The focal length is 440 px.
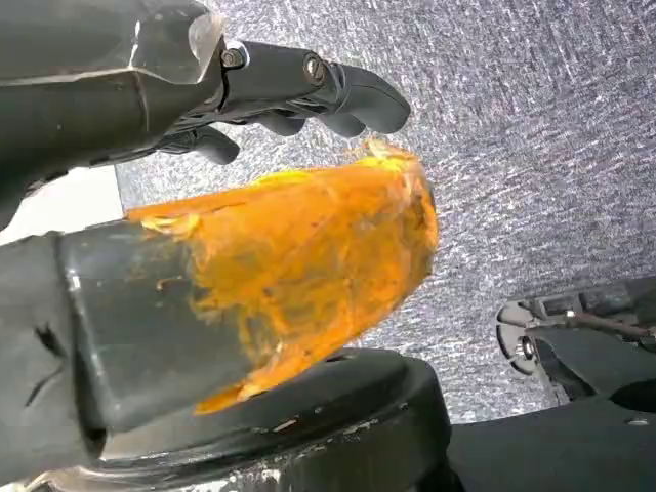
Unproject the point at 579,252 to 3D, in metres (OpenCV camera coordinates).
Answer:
(0.267, 0.007, 0.488)

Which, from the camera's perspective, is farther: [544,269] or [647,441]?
[544,269]

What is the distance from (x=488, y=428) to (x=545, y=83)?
1.449 ft

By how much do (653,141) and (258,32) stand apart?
23.56 inches

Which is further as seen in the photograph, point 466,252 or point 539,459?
point 466,252

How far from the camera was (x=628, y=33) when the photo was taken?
0.447 metres

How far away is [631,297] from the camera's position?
452 mm

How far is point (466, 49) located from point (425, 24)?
0.228 ft

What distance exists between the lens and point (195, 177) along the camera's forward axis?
0.888 meters

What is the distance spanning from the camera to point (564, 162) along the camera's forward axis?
0.489 metres

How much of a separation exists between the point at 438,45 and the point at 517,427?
513mm

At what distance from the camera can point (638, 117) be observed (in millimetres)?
448

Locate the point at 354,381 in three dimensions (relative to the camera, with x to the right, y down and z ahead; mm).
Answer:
(6, 33, 107)

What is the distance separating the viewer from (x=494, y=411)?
0.560m

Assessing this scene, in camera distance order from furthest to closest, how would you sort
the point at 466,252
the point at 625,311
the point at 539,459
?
1. the point at 466,252
2. the point at 625,311
3. the point at 539,459

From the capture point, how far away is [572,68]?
1.566ft

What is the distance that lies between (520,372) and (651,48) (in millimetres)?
356

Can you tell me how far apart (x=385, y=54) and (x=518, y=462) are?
57.5 centimetres

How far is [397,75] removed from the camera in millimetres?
602

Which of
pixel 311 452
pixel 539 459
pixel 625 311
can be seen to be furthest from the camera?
pixel 625 311

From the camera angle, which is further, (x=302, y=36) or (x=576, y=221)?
(x=302, y=36)

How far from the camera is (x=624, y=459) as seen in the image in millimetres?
131

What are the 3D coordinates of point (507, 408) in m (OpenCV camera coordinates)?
(0.217, 0.198, 0.549)
